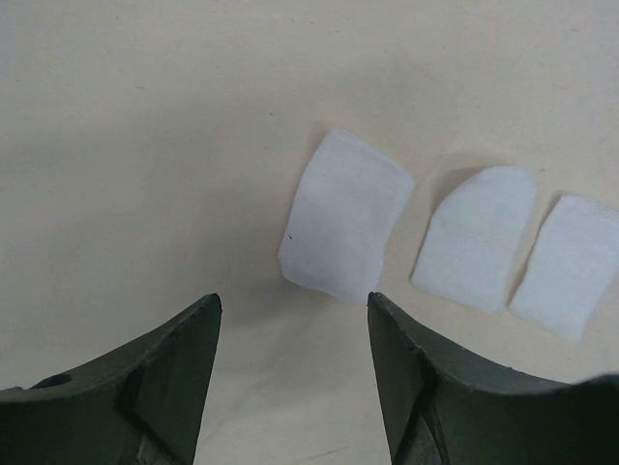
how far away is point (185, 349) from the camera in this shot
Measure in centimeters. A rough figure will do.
10

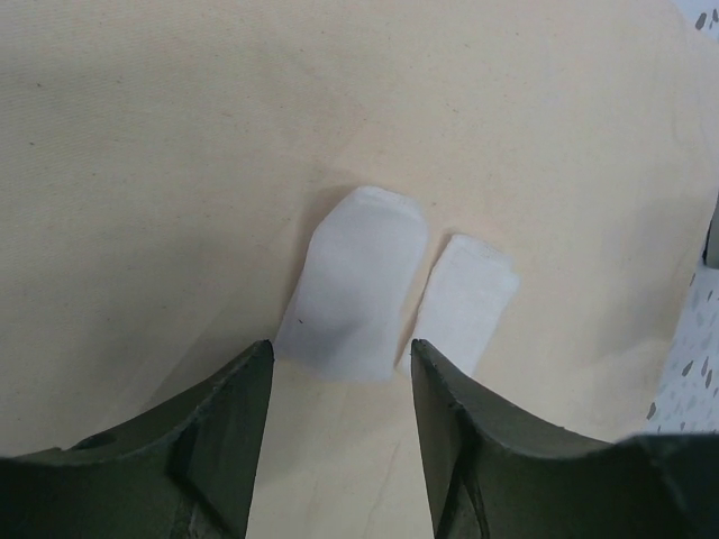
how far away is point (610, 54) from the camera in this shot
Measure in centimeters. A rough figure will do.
22

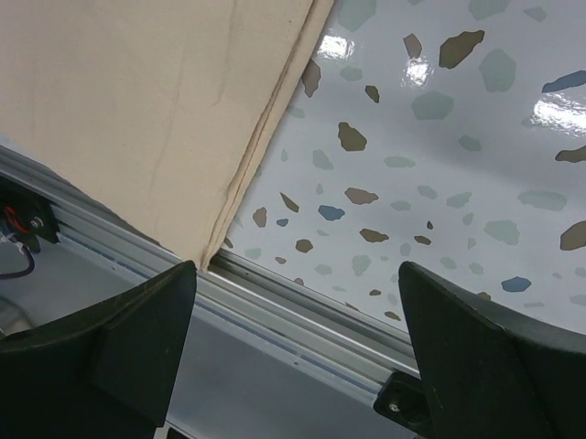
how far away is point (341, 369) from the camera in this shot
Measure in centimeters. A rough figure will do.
35

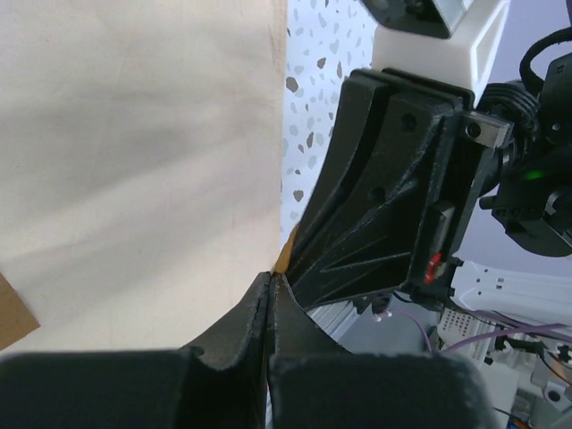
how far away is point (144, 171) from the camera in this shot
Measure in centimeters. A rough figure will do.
27

